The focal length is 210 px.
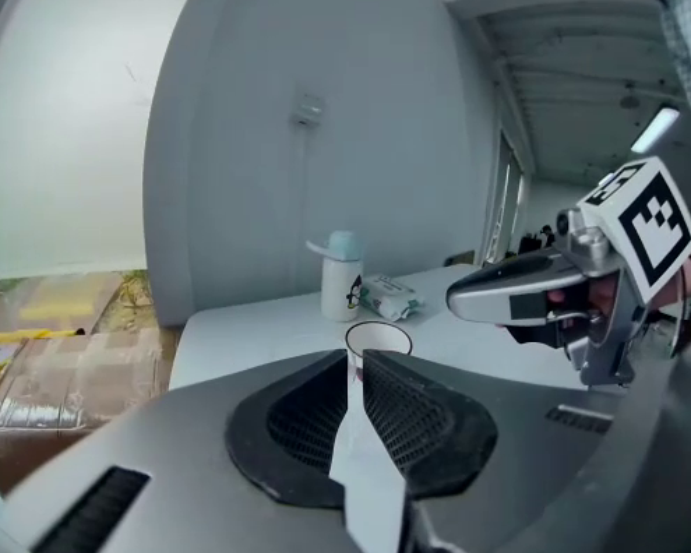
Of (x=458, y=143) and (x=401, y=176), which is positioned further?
(x=458, y=143)

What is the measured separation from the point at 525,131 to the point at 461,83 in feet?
7.938

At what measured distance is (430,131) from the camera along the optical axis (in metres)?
0.805

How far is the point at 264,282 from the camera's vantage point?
543mm

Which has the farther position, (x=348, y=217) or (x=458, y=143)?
(x=458, y=143)

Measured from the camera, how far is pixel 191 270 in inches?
16.44

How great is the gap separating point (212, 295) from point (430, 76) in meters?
1.259

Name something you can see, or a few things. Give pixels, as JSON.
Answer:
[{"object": "paper cup", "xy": [379, 342]}]

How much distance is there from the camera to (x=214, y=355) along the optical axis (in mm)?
301

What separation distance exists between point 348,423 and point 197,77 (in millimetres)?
662

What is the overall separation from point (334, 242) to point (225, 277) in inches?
11.43

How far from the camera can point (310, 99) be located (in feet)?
1.466

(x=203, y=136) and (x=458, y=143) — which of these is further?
(x=458, y=143)

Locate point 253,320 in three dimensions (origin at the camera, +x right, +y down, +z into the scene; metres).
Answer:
(-0.187, 0.092, 0.411)

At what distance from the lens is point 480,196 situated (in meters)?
1.449

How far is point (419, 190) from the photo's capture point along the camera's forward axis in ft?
2.820

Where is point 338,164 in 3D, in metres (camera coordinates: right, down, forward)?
(-0.022, -0.333, 0.570)

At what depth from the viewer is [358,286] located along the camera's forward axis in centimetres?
42.1
